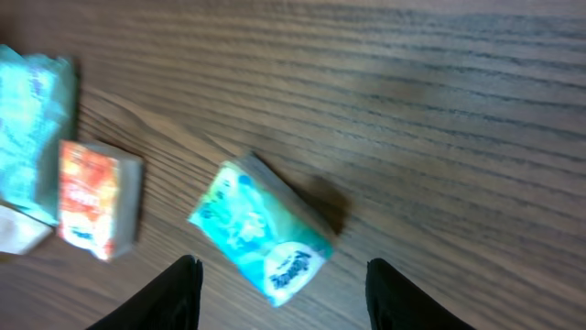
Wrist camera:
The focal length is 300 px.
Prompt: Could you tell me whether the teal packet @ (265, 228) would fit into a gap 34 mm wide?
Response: nope

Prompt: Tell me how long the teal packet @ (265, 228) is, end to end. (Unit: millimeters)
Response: 73 mm

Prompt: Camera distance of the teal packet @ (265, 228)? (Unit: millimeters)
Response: 151 mm

